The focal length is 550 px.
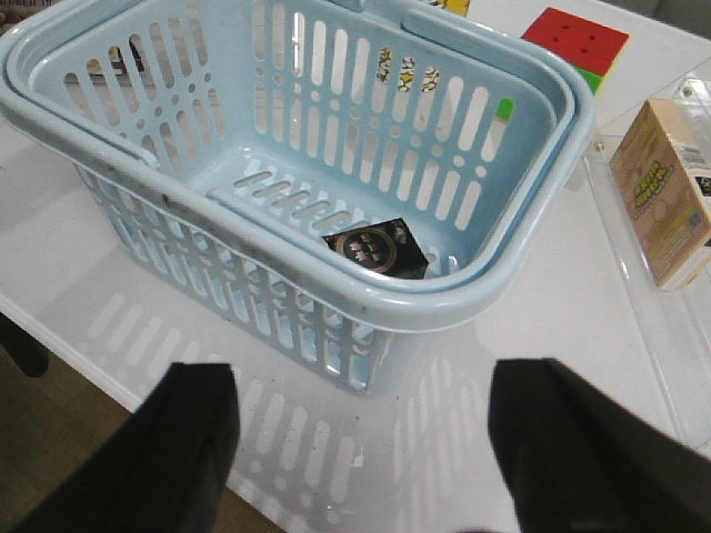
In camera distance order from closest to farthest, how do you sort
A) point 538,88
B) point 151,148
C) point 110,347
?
point 538,88
point 110,347
point 151,148

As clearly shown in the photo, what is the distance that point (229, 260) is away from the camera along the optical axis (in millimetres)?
344

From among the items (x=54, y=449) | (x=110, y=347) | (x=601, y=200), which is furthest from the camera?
(x=54, y=449)

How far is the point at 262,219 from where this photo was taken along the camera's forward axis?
24.9 centimetres

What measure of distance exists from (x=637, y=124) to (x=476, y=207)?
20.1 cm

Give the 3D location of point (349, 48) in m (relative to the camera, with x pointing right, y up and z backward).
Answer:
(-0.002, 0.151, -0.405)

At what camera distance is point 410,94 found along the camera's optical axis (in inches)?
15.81

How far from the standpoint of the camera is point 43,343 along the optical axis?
40.7 cm

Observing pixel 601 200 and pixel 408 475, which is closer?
pixel 408 475

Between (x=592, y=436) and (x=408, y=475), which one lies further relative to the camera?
(x=408, y=475)

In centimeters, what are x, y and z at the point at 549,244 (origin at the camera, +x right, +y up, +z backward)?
(17.9, 0.8, -50.0)

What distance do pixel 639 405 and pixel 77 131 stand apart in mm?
416

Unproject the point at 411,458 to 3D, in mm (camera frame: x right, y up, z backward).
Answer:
(41, -141, -377)

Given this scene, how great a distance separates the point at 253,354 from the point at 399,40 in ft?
0.820

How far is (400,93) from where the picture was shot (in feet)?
1.352

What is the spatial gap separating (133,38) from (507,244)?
30.5cm

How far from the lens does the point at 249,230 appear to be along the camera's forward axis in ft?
0.804

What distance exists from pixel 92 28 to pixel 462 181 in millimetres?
276

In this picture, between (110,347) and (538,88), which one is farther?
(110,347)

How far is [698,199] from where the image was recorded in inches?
16.69

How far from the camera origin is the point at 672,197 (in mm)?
454

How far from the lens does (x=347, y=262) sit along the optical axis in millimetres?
236

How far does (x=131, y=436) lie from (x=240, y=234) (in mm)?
165
